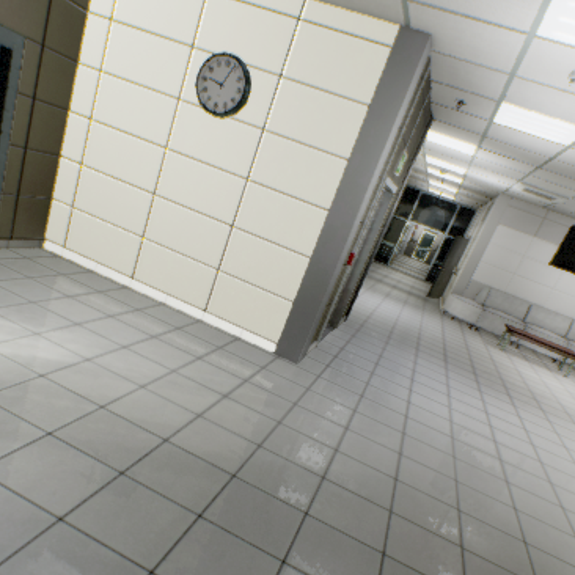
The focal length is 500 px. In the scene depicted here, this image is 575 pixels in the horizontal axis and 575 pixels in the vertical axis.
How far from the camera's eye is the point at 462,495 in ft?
12.7

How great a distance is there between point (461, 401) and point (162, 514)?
499cm

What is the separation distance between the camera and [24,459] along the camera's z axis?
2430mm

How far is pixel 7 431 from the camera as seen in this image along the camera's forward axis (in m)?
2.60

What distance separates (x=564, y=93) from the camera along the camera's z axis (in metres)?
5.14

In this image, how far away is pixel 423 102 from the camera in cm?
657

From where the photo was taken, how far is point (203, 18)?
18.1 feet

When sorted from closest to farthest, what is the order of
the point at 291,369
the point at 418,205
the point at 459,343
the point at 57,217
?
the point at 291,369, the point at 57,217, the point at 459,343, the point at 418,205

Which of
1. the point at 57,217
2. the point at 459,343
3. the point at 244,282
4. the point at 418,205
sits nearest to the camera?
the point at 244,282

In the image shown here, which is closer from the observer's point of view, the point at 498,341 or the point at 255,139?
the point at 255,139

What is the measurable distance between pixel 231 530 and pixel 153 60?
4.97m

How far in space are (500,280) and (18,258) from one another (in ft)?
38.9

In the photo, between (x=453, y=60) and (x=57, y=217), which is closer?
(x=453, y=60)

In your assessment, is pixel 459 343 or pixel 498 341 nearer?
pixel 459 343

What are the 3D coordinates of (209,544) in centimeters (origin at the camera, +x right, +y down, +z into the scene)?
(-39, 129, 232)

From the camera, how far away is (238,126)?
552 centimetres

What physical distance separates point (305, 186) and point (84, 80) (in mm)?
2812

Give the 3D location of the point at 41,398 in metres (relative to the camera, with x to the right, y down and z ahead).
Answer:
(-1.56, 0.71, 3.04)

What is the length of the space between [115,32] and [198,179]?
1768 millimetres

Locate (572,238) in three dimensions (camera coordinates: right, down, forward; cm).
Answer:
(566, -87, 1069)

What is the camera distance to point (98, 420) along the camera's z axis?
303cm

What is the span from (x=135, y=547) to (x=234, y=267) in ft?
12.4

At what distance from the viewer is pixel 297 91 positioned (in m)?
5.33
